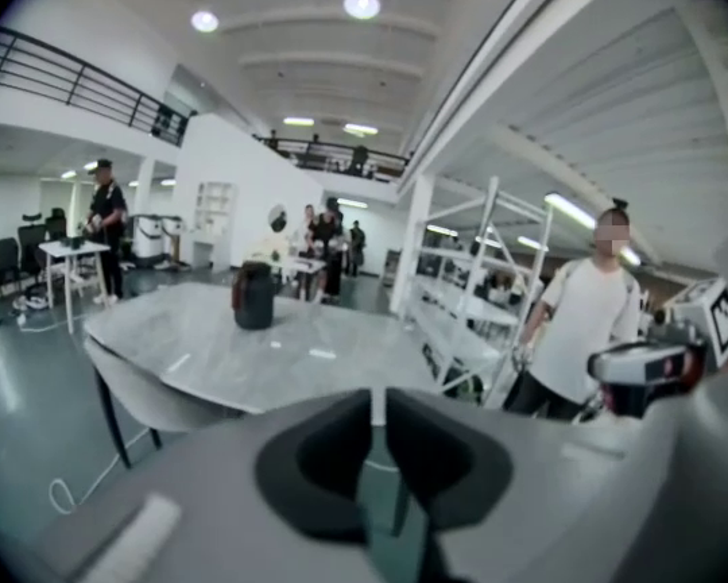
How far are the small dark container located at column 254, row 298 and pixel column 200, row 316 from each other (m)? Reply in plain English.
Straight line: 0.264 m.

As seen in the photo, which lies farther from the camera: pixel column 239, row 130 or the small dark container located at column 254, row 298? Reply in plain English.
Pixel column 239, row 130 is further away.

I'm wondering how far pixel column 239, row 130 is from pixel column 316, row 189. (in m) Reply in plain English.
It comes to 2.294 m.

Give the depth of pixel column 205, row 366 relative to the camera. (in m) Reply in plain English.
Close to 0.413 m.

Find the distance between pixel column 295, row 205 and the camera. (in m) Reply in plain English.
Looks like 3.917 m.

